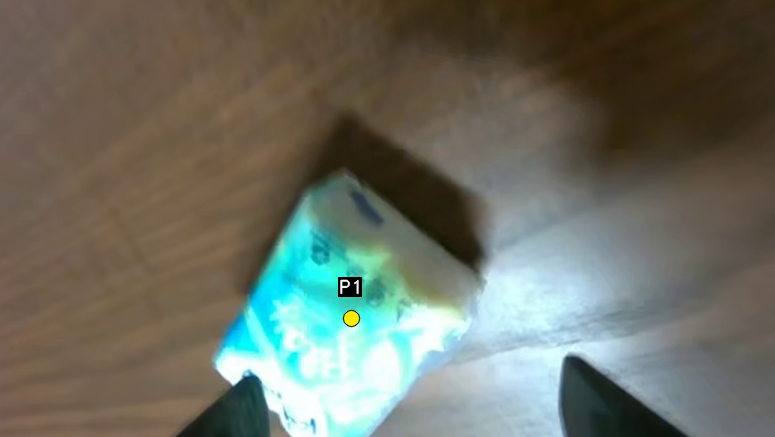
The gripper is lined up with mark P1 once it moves 1.2 cm to the left and 0.1 cm up.
